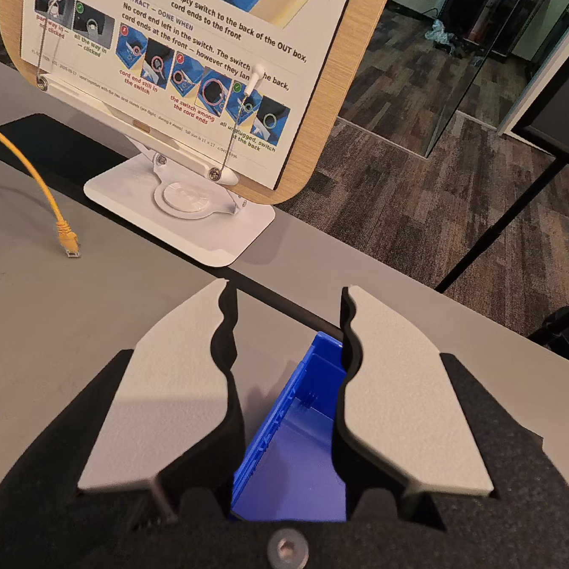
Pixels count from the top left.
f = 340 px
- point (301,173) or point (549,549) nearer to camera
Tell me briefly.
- Going with point (549,549).
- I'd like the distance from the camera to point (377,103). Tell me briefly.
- Roughly 306.5 cm.
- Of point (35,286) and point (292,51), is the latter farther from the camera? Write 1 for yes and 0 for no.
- 0
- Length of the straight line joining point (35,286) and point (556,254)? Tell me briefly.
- I get 266.0 cm.
